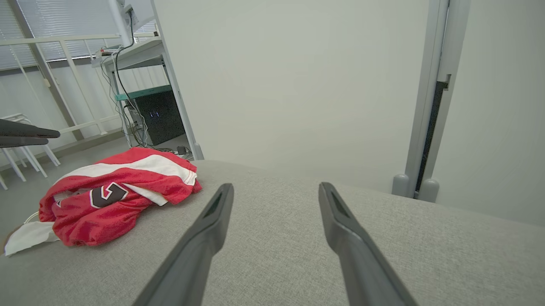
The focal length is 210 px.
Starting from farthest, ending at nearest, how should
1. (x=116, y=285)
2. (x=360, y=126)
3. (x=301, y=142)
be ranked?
(x=301, y=142)
(x=360, y=126)
(x=116, y=285)

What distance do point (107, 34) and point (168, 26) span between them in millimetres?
1420

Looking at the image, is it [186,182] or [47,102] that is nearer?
[186,182]

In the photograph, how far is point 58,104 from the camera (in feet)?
5.582

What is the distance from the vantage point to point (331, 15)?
20.60 inches

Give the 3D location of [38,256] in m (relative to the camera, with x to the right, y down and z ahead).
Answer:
(-0.335, 0.151, 0.283)

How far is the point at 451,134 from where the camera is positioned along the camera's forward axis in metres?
0.473

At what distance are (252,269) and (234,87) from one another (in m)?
0.708

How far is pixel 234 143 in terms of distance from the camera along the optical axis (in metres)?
0.930

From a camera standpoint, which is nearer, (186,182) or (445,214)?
(445,214)

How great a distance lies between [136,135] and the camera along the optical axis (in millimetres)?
1604

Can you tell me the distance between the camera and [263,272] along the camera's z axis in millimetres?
207

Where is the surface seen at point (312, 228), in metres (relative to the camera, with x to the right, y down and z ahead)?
(0.050, 0.093, 0.257)

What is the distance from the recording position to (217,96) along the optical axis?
2.875 feet

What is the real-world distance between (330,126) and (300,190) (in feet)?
1.140

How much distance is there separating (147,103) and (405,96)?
5.325ft

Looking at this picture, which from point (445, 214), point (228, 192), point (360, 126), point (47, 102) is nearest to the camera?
point (228, 192)

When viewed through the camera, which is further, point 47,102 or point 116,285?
point 47,102

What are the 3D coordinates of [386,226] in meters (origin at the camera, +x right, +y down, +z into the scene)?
(0.137, 0.089, 0.249)

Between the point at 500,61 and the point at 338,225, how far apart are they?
552mm

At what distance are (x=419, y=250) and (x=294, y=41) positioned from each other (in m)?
0.583

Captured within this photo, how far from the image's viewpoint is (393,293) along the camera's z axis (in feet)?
0.183

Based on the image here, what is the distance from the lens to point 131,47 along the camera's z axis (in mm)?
1064
